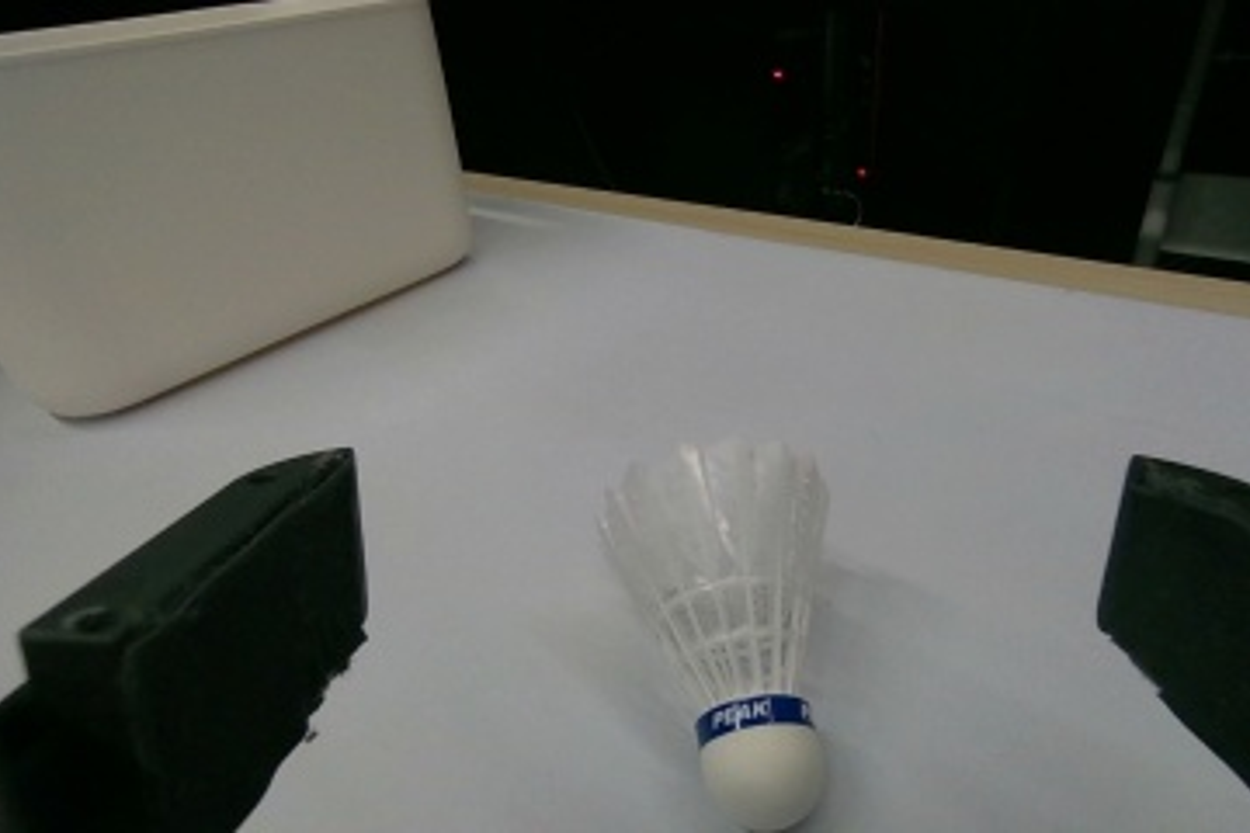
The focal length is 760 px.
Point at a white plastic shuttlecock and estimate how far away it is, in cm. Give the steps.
Pixel: (713, 515)
Edges: (711, 789), (716, 445)
Span in the image = √((716 − 711)² + (789 − 445)²) = 344 px
Actual span ≈ 7.2 cm
Distance from the camera = focal length × actual span / span in the image = 760 × 7.2 / 344 = 15.9 cm
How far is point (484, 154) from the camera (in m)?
1.457
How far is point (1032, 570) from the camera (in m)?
0.205
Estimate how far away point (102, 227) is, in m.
0.307
